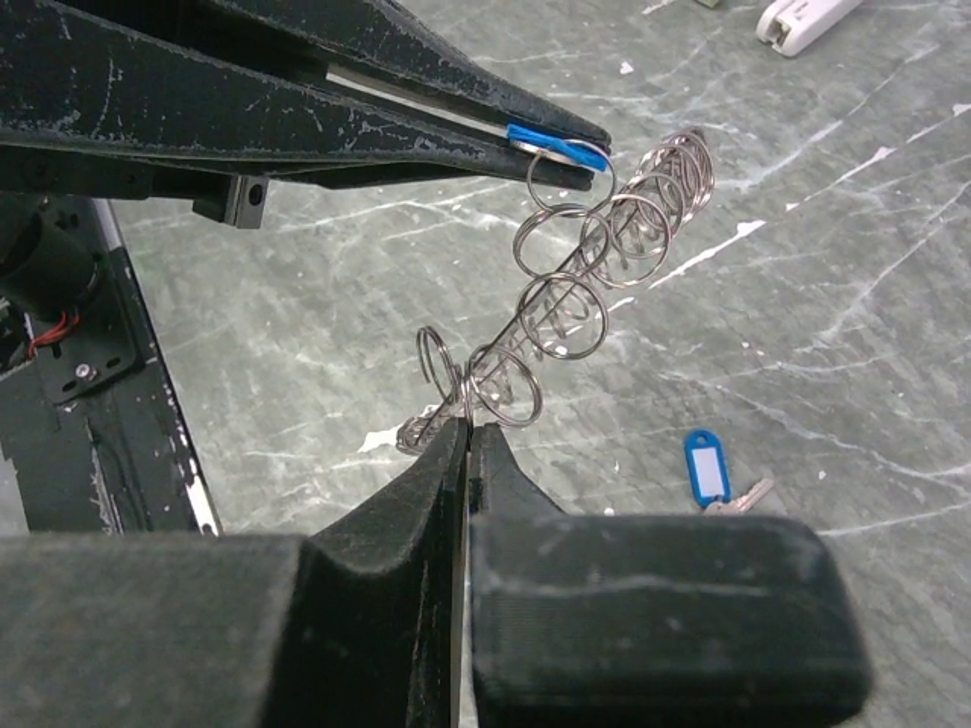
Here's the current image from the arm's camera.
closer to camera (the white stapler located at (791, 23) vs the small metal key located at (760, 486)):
the small metal key
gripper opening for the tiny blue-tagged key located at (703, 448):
2.3 cm
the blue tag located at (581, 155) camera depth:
13.0 cm
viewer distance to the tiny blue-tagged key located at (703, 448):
37.2 cm
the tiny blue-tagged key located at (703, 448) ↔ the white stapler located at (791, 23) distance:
34.3 cm
